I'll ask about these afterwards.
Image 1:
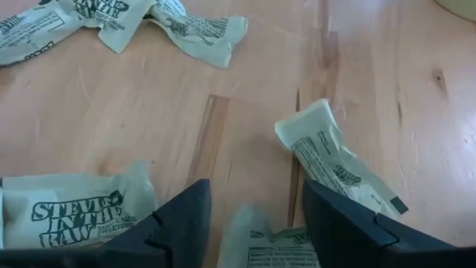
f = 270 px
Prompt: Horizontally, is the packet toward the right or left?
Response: Left.

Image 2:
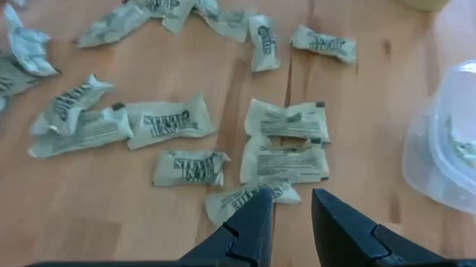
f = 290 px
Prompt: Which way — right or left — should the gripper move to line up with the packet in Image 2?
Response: Right.

